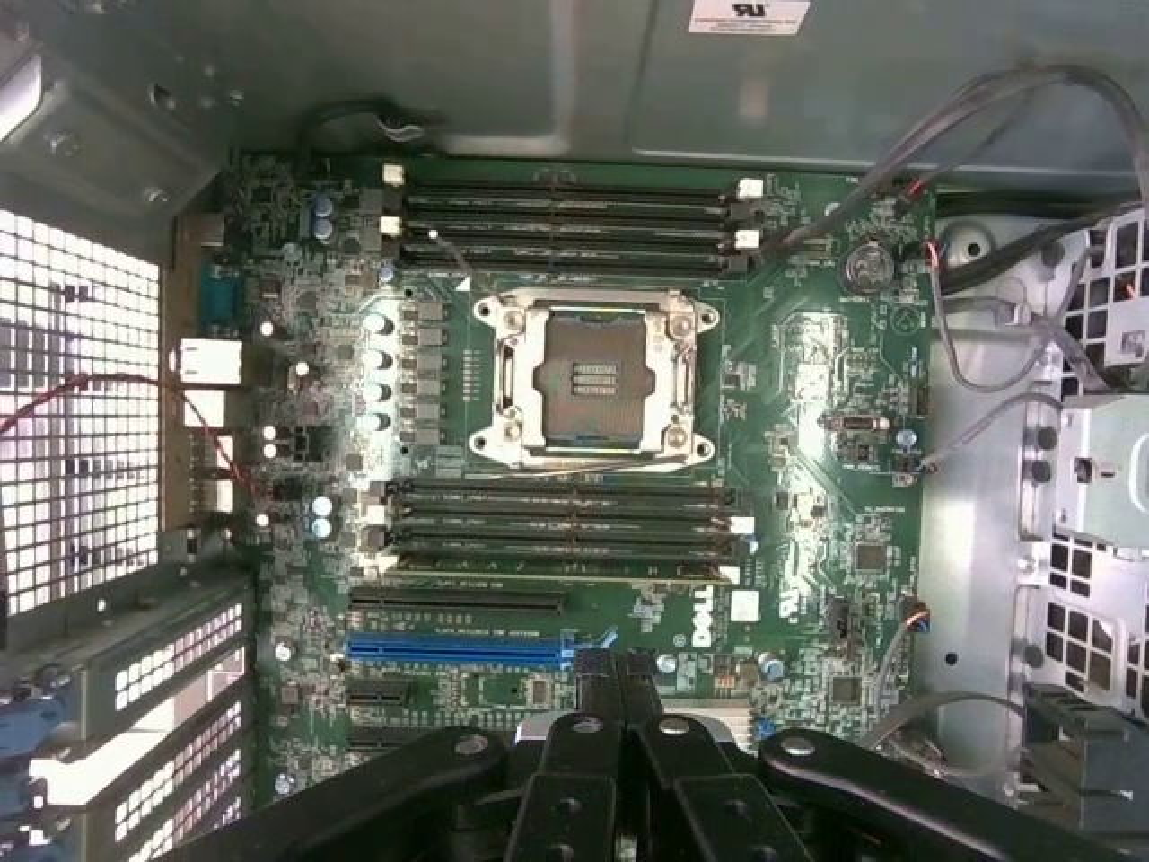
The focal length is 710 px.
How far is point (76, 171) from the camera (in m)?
0.196
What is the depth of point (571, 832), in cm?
7.5
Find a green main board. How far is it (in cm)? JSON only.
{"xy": [799, 351], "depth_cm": 30.1}
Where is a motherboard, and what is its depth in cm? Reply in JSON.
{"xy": [564, 421], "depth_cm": 29.8}
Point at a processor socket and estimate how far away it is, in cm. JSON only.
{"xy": [596, 367], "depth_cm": 29.7}
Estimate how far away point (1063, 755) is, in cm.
26.7
